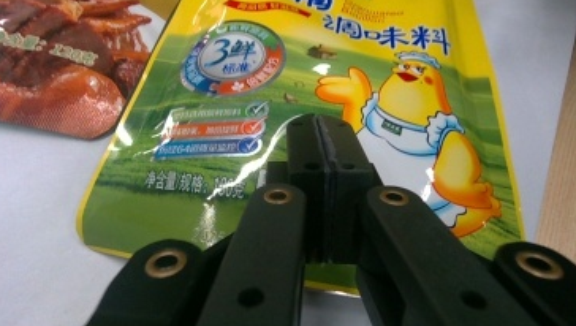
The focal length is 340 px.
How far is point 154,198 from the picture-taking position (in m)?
0.108

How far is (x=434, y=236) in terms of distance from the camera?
63 mm

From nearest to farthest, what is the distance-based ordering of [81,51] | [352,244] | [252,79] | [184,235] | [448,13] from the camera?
[352,244] < [184,235] < [252,79] < [81,51] < [448,13]

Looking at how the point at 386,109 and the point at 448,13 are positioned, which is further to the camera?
the point at 448,13

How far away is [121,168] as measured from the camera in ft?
0.374

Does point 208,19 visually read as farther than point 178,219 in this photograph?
Yes

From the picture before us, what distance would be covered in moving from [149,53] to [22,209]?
82 mm

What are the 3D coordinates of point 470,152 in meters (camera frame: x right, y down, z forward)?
(0.067, -0.004, 0.124)

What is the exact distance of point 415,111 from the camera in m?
0.125

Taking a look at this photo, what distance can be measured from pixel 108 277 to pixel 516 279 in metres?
0.110

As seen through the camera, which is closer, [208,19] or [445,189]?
[445,189]

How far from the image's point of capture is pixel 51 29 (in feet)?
0.492

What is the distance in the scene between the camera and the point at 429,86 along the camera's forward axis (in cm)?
13.3

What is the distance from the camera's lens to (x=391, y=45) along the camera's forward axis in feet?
0.479

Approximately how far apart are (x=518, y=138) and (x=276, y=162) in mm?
121

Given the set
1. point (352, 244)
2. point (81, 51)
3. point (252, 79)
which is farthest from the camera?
point (81, 51)

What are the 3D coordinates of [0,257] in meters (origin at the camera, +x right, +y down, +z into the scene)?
(-0.091, 0.030, 0.110)

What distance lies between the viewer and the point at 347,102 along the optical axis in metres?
0.123

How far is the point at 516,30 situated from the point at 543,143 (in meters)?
0.082

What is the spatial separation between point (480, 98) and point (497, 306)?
0.391 feet

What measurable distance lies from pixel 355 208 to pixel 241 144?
4.7 cm

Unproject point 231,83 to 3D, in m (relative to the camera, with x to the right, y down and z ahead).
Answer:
(-0.020, -0.029, 0.124)

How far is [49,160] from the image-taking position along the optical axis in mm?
128
